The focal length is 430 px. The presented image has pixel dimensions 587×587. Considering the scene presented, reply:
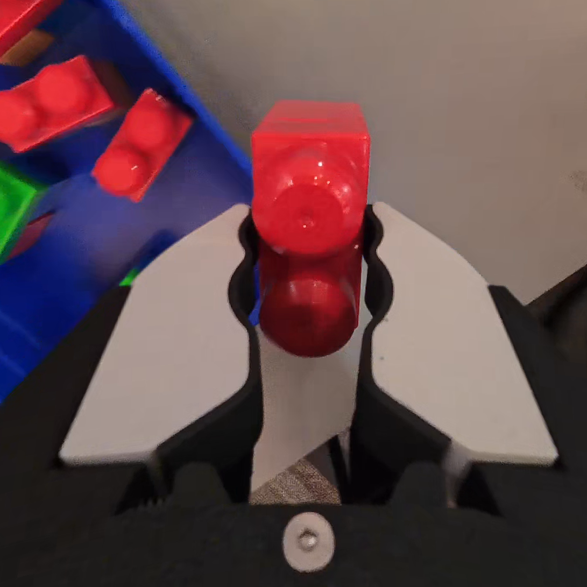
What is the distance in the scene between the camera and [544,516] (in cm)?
5.7

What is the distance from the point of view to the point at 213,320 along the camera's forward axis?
3.40 inches

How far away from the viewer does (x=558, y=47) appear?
30.2 cm

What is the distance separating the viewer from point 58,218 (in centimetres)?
33.1

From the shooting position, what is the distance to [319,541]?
0.180ft

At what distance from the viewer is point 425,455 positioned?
69 millimetres

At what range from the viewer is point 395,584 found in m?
0.050

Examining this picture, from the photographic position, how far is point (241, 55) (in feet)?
0.955
